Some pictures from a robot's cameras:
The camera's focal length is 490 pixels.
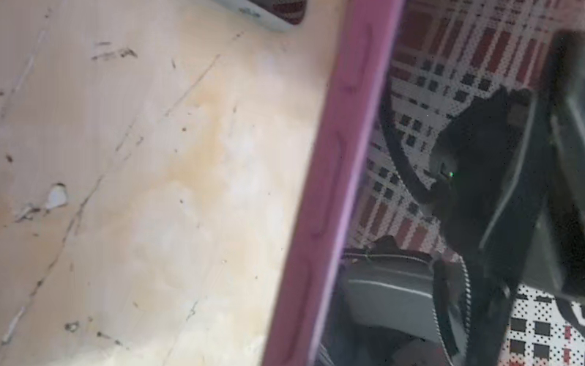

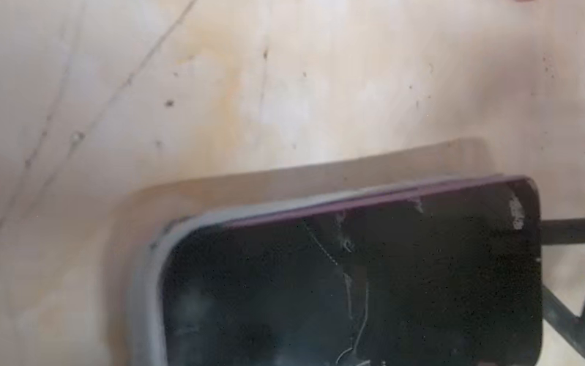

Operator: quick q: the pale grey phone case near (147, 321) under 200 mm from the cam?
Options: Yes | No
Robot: Yes
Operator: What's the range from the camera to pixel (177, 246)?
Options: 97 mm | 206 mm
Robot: 97 mm
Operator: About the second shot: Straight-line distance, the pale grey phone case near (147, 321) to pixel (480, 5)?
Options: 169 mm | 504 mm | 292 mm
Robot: 169 mm
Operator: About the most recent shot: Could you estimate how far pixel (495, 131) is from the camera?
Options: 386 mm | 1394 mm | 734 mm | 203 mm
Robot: 203 mm
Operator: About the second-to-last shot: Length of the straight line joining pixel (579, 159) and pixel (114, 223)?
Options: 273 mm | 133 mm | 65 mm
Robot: 133 mm
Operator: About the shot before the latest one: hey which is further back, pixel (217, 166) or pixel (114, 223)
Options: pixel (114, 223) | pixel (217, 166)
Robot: pixel (217, 166)
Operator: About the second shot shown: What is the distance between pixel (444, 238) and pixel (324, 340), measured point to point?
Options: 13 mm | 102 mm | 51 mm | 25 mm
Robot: 51 mm
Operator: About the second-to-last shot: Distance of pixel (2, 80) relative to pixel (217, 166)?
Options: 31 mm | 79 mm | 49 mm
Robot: 79 mm
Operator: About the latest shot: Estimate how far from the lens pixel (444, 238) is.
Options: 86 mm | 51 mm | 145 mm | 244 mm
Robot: 145 mm
